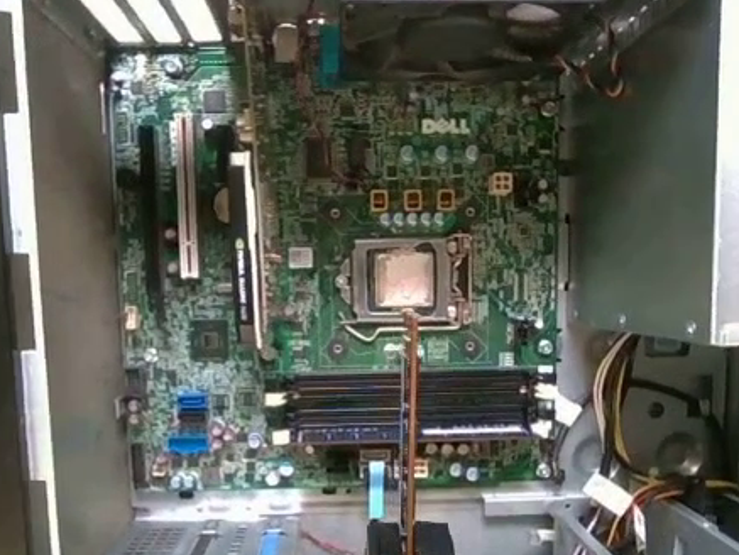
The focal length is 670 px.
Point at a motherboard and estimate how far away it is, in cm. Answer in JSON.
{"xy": [303, 207], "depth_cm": 37.1}
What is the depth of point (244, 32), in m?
0.29
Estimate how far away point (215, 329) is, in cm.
37.6
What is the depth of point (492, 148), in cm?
37.0
